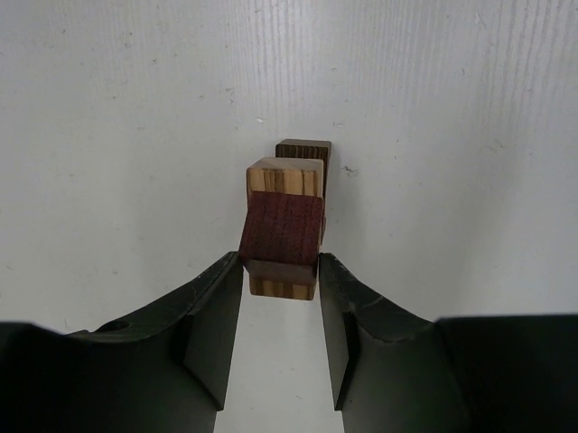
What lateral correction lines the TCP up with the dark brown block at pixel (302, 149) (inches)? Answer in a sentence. The lateral offset of the dark brown block at pixel (302, 149) from the gripper fingertips is 0.5 inches to the right.
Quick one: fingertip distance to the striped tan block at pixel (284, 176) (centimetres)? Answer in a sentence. The distance separating the striped tan block at pixel (284, 176) from the fingertips is 3.5 centimetres.
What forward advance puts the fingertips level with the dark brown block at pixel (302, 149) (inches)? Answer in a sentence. The approach-axis offset between the TCP and the dark brown block at pixel (302, 149) is 2.8 inches.
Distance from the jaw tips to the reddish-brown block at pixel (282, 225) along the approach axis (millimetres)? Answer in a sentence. The along-axis distance from the fingertips to the reddish-brown block at pixel (282, 225) works out to 6 millimetres.
